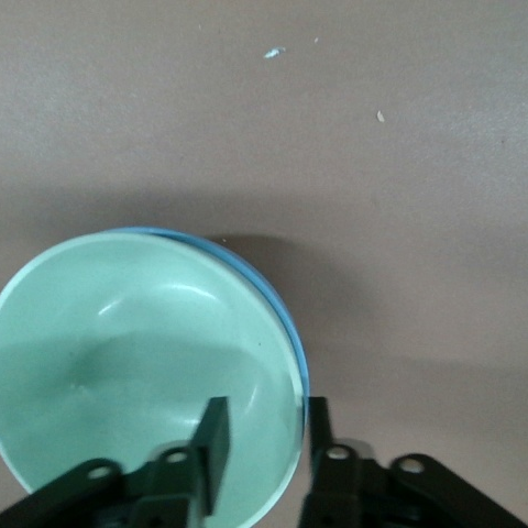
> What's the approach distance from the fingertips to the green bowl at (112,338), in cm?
4.7 cm forward.
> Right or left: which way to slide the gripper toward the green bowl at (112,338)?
For the green bowl at (112,338), it's left.
